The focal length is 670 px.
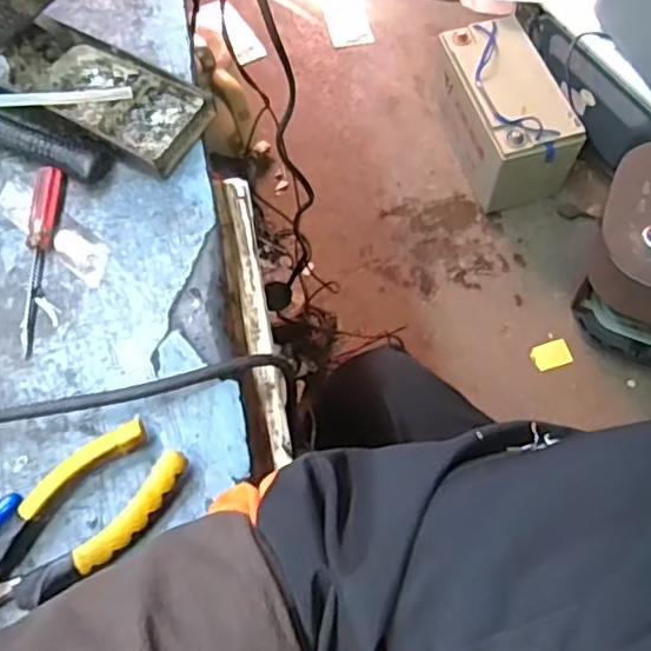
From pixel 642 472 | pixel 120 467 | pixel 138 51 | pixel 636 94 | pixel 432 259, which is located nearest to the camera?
pixel 642 472

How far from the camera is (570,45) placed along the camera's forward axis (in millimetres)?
1190

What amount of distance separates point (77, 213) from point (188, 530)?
0.826ft

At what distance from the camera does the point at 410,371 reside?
72.8 cm

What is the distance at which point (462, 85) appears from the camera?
4.072ft

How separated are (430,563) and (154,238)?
282 millimetres

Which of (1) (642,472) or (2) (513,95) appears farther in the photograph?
(2) (513,95)

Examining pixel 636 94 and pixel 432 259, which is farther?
pixel 432 259

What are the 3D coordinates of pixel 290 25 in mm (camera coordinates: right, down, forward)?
(-91, -761, 1578)

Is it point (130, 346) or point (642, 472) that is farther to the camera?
point (130, 346)

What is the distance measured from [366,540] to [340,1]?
160.7cm

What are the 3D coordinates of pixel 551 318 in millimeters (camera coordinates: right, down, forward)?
(434, -21, 1268)

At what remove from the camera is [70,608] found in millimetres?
244

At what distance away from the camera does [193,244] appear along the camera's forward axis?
43.9cm

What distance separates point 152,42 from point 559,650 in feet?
1.572

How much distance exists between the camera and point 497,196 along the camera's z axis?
4.190 feet

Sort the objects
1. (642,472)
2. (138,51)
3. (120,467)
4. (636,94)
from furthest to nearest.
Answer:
(636,94), (138,51), (120,467), (642,472)

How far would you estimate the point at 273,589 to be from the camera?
25.8 centimetres

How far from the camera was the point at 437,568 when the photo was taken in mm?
238

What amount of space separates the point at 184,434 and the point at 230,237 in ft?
0.452

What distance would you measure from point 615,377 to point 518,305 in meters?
0.211

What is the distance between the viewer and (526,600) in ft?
0.674

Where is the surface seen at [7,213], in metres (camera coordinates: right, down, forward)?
(-0.206, -0.078, 0.455)
